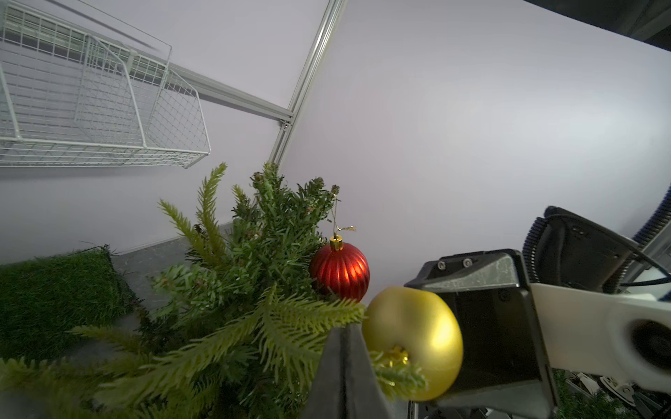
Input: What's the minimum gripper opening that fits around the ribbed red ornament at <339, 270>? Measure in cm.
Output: 5.5 cm.
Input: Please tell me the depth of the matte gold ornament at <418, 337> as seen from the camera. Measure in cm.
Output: 10.6 cm.
